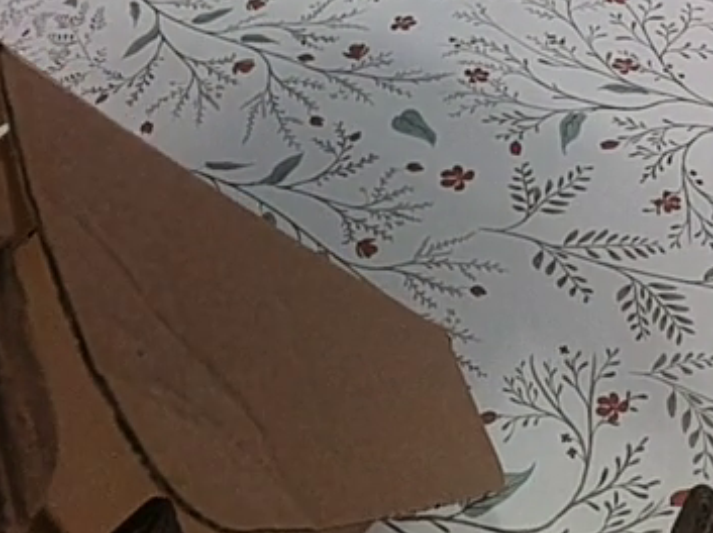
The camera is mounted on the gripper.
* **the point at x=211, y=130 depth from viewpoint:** 0.398 metres
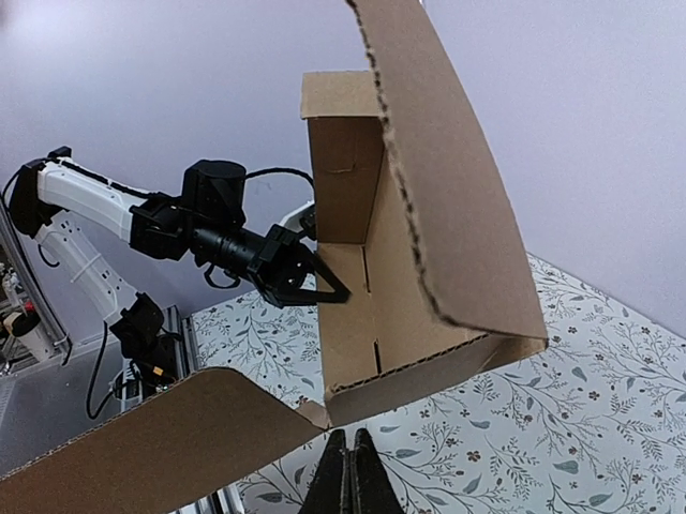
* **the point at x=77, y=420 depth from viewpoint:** 0.489 metres
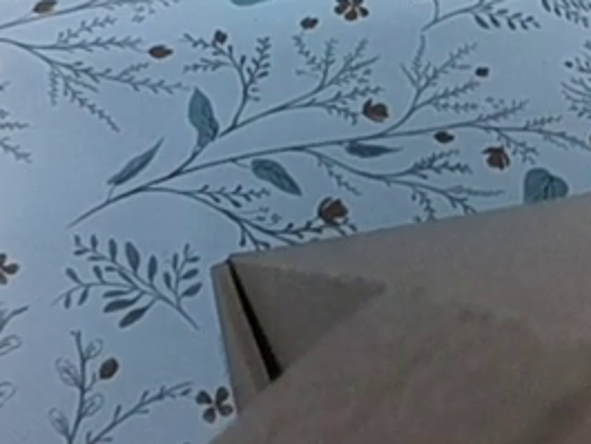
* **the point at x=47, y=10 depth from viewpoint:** 0.328 metres
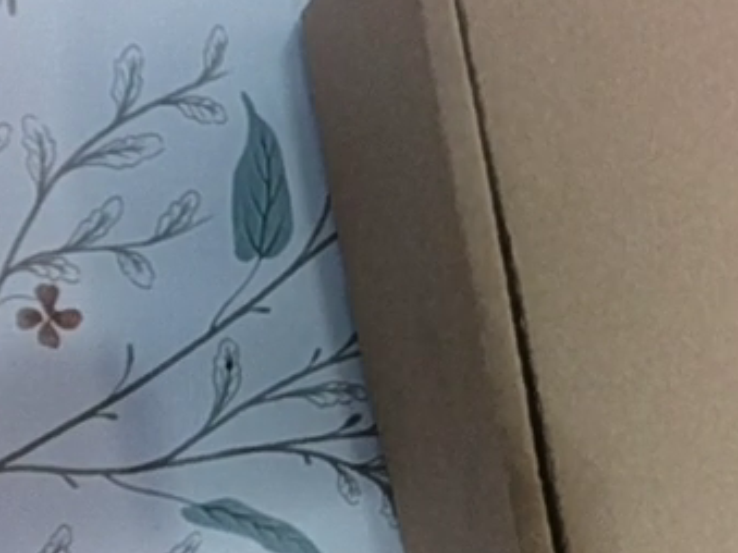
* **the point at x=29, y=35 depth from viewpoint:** 0.140 metres
